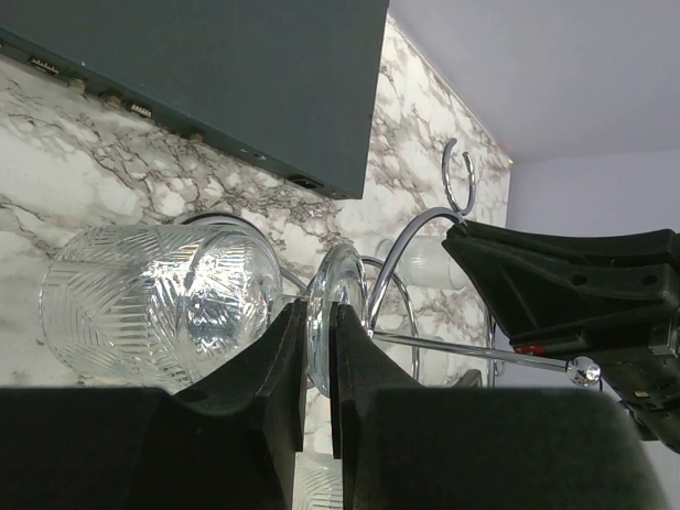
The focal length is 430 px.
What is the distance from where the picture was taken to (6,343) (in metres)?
0.277

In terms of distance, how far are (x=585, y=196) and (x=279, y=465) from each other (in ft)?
3.422

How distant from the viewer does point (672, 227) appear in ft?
2.770

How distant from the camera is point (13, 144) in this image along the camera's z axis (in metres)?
0.277

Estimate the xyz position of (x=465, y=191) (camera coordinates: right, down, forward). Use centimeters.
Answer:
(24.0, -12.2, 82.6)

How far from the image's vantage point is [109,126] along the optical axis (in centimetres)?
32.2

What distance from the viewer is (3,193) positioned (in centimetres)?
27.4

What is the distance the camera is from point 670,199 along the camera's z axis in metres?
0.853

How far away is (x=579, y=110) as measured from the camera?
0.785 meters

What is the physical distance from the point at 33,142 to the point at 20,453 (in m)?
0.325

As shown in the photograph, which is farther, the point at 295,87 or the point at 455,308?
the point at 455,308

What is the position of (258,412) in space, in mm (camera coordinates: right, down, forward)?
(-13, 24, 66)

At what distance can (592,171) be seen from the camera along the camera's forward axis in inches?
37.42

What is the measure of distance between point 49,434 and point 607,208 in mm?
1074

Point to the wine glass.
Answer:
[161,308]

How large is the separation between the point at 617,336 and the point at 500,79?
606 mm

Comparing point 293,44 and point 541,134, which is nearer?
point 293,44

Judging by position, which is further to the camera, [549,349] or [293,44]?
[293,44]
